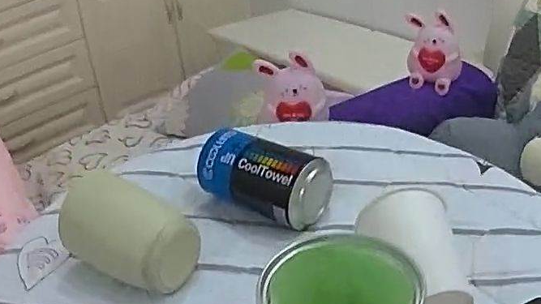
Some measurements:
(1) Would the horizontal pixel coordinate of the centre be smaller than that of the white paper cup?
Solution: yes
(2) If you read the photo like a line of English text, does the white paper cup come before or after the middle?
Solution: after
